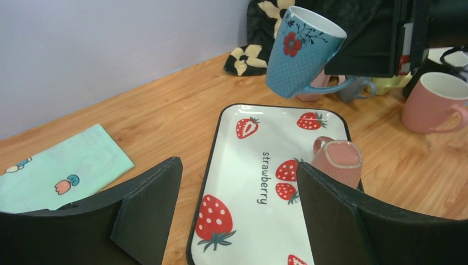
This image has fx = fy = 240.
From the camera's view, which way would the pink mug located at (x=336, y=160) have to be slid to move it toward the gripper, right or left?
left
With 12 o'clock as straight ahead, which is closer to the direction of the pink mug located at (x=336, y=160) for a viewer in front of the camera looking back at it: 3 o'clock or 9 o'clock?
9 o'clock
If someone said the camera shows the blue mug located at (x=310, y=38) on the gripper's right, would you agree or disagree?
agree
